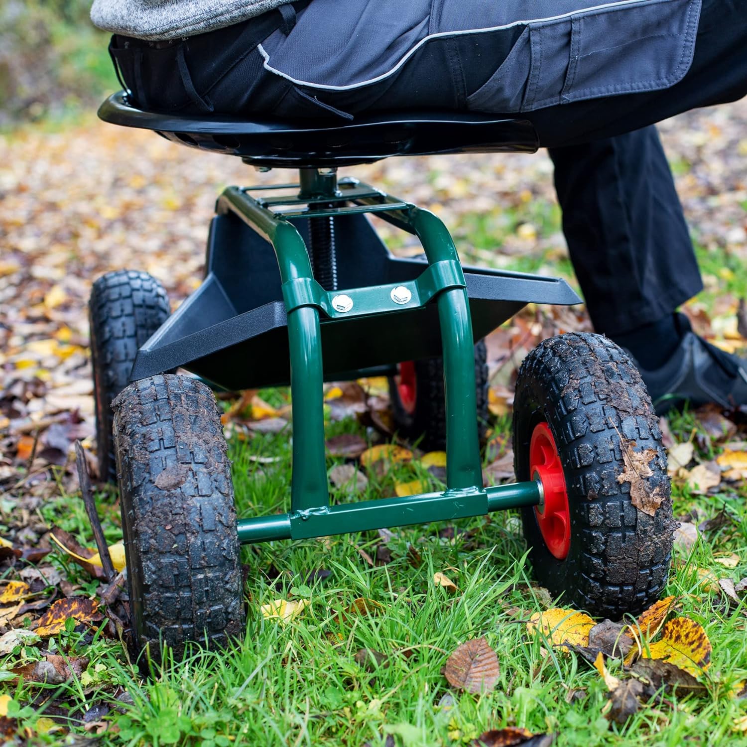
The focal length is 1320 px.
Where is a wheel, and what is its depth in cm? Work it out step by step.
Position in the image: (176, 515)
Edges: (163, 376), (181, 654)
Apparent span = √((181 − 163)² + (654 − 376)²) = 279 px
True span ≈ 25.1 cm
Depth = focal length × true span / apparent span = 1320 × 25.1 / 279 = 118.8 cm
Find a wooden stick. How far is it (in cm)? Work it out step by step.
Position in the image: (93, 512)
Edges: (75, 441), (110, 582)
Apparent span = √((110 − 75)² + (582 − 441)²) = 145 px
True span ≈ 15.5 cm
Depth = focal length × true span / apparent span = 1320 × 15.5 / 145 = 141.1 cm
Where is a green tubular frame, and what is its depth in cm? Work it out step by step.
Position in the image: (369, 304)
Edges: (318, 173), (408, 522)
Apparent span = √((408 − 318)² + (522 − 173)²) = 360 px
True span ≈ 34.5 cm
Depth = focal length × true span / apparent span = 1320 × 34.5 / 360 = 126.5 cm
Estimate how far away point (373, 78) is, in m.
1.186
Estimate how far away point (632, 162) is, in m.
1.668
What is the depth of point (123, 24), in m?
1.239
